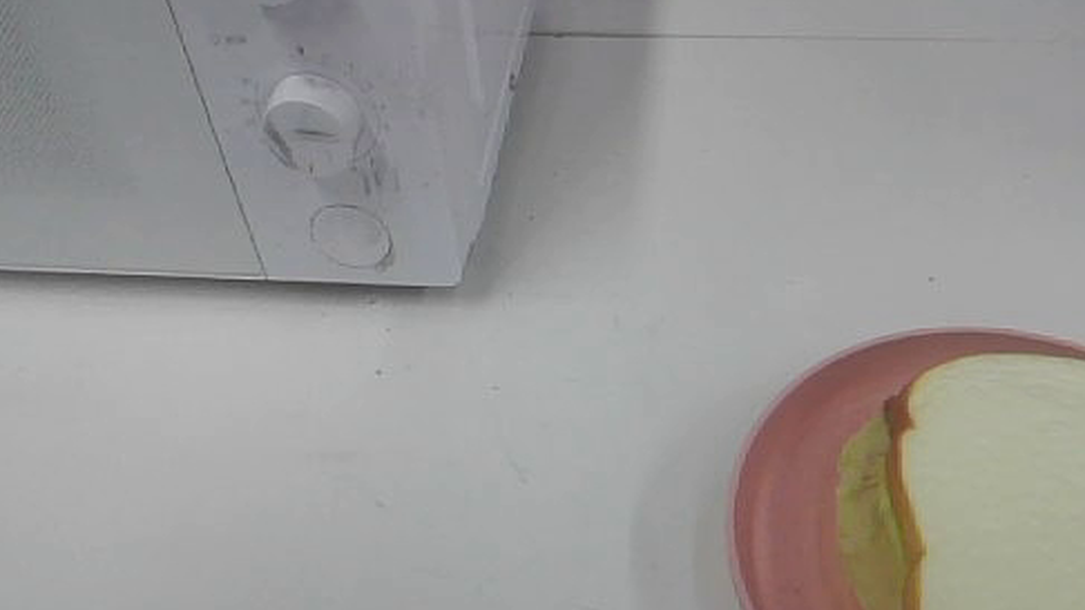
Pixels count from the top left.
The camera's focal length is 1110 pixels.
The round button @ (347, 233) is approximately 3.6 cm in width.
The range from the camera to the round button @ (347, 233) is 50.0 cm.
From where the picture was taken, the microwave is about 46.0 cm away.
